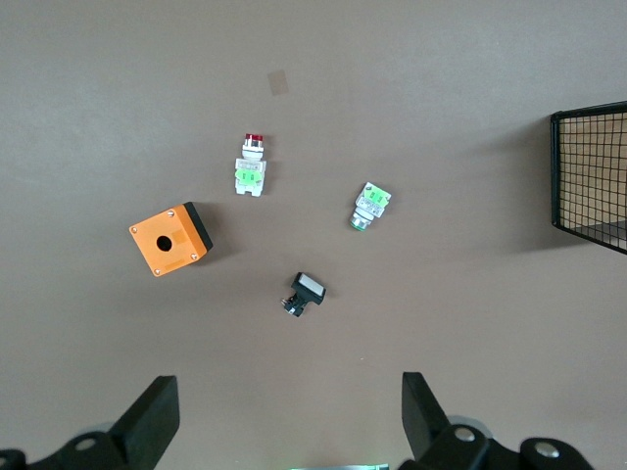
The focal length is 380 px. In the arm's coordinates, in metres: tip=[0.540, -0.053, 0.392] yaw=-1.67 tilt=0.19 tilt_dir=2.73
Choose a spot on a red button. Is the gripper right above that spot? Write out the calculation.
Red button: pixel (252, 164)
Where the gripper would land: (325, 209)
Error right in the image ≈ -0.096 m
Error up in the image ≈ 0.069 m
Image right, in the arm's axes = (cos(yaw), sin(yaw)) = (cos(-1.67), sin(-1.67)) = (-0.099, -0.995)
Image up, in the arm's axes = (-sin(yaw), cos(yaw)) = (0.995, -0.099)
Move = error right × image right + error up × image up = -0.096 × (-0.099, -0.995) + 0.069 × (0.995, -0.099) = (0.078, 0.089) m
New position = tip + move = (0.540, -0.053) + (0.078, 0.089) = (0.618, 0.036) m
Distance to move = √(0.078² + 0.089²) = 0.118 m
Lined up (within 0.02 m)? 0.118 ≥ 0.02, so no
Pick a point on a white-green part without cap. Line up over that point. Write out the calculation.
White-green part without cap: pixel (370, 206)
Where the gripper would land: (325, 209)
Error right in the image ≈ 0.063 m
Error up in the image ≈ 0.008 m
Image right, in the arm's axes = (cos(yaw), sin(yaw)) = (cos(-1.67), sin(-1.67)) = (-0.099, -0.995)
Image up, in the arm's axes = (-sin(yaw), cos(yaw)) = (0.995, -0.099)
Move = error right × image right + error up × image up = 0.063 × (-0.099, -0.995) + 0.008 × (0.995, -0.099) = (0.002, -0.063) m
New position = tip + move = (0.540, -0.053) + (0.002, -0.063) = (0.542, -0.116) m
Distance to move = √(0.002² + (-0.063)²) = 0.063 m
Already lined up (within 0.02 m)? 0.063 ≥ 0.02, so no
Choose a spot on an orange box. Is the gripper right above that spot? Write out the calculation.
Orange box: pixel (169, 239)
Where the gripper would land: (325, 209)
Error right in the image ≈ -0.208 m
Error up in the image ≈ -0.027 m
Image right, in the arm's axes = (cos(yaw), sin(yaw)) = (cos(-1.67), sin(-1.67)) = (-0.099, -0.995)
Image up, in the arm's axes = (-sin(yaw), cos(yaw)) = (0.995, -0.099)
Move = error right × image right + error up × image up = -0.208 × (-0.099, -0.995) + (-0.027) × (0.995, -0.099) = (-0.006, 0.210) m
New position = tip + move = (0.540, -0.053) + (-0.006, 0.210) = (0.534, 0.157) m
Distance to move = √((-0.006)² + 0.210²) = 0.210 m
Lined up (within 0.02 m)? 0.210 ≥ 0.02, so no
